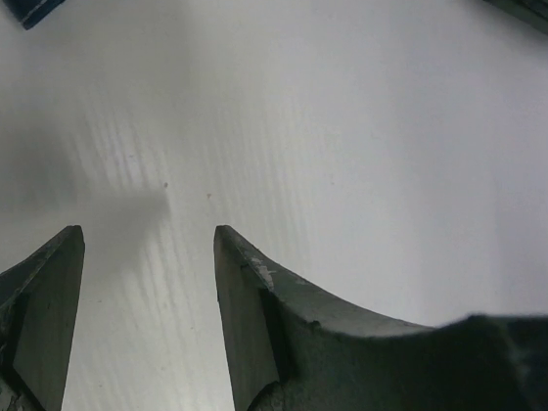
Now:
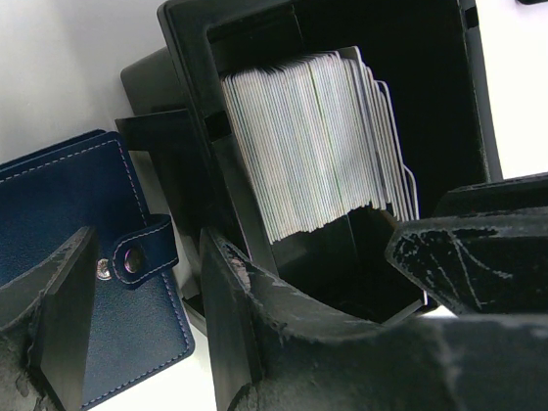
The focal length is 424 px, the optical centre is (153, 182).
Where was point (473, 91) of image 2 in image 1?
out of view
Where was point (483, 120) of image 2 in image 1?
out of view
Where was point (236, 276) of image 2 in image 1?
on the gripper
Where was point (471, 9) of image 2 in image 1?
out of view
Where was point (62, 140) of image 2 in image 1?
out of view
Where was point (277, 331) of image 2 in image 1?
on the gripper
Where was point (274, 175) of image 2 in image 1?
out of view
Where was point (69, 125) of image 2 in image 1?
out of view
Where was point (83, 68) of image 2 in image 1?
out of view
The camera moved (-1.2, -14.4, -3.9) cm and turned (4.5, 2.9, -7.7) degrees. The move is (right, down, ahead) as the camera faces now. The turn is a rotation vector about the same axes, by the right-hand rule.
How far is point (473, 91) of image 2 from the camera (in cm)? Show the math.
In image 1: out of view, so can't triangulate
Estimated depth ≈ 15.5 cm
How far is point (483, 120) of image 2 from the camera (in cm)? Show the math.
In image 1: out of view, so can't triangulate
Estimated depth ≈ 15.8 cm
